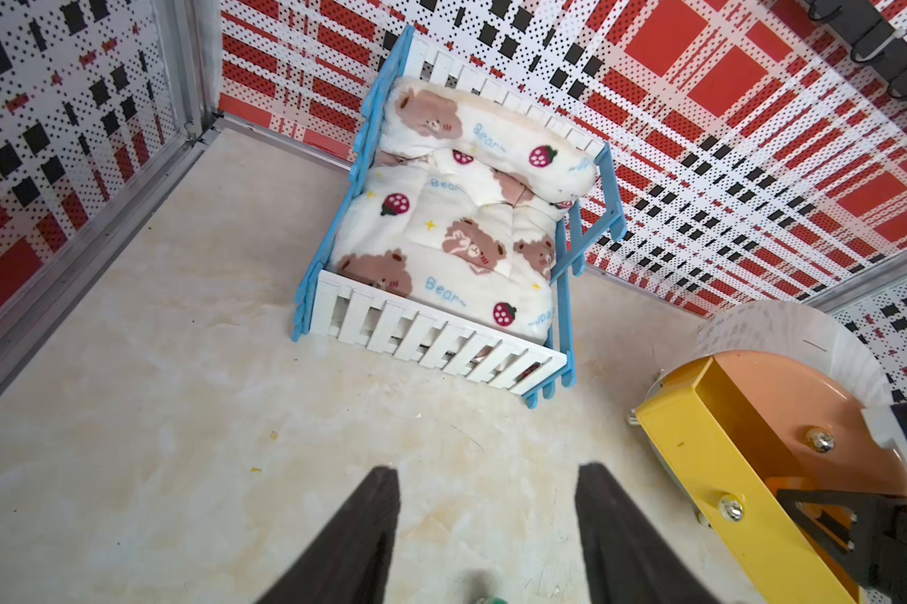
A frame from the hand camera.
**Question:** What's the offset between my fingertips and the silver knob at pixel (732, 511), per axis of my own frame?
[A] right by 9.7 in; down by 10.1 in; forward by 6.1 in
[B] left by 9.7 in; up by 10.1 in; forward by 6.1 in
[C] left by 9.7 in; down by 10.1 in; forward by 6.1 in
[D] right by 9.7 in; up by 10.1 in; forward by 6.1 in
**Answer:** A

